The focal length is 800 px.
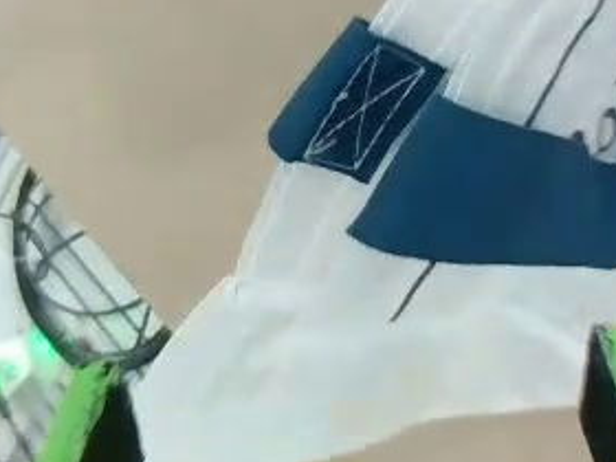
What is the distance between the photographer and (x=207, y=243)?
520 millimetres

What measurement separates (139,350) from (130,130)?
251 mm

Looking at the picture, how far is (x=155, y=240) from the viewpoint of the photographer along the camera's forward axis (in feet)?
1.772

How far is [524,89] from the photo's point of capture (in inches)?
8.17

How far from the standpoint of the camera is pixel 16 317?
2.571 feet

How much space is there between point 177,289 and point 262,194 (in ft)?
0.296

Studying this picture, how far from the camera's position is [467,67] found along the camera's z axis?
18.9 cm

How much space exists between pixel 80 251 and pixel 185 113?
291mm

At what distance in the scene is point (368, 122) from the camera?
0.191 m

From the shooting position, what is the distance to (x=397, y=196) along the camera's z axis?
0.611 ft

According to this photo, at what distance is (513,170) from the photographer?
207 mm

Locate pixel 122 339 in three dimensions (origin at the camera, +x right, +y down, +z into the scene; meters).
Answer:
(-0.175, 0.104, 0.739)

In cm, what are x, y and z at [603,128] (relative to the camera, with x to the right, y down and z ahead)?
(9.6, -3.2, 24.5)

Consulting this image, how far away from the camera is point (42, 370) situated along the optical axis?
780 millimetres

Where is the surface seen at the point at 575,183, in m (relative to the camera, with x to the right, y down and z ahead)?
(0.081, -0.014, 0.235)
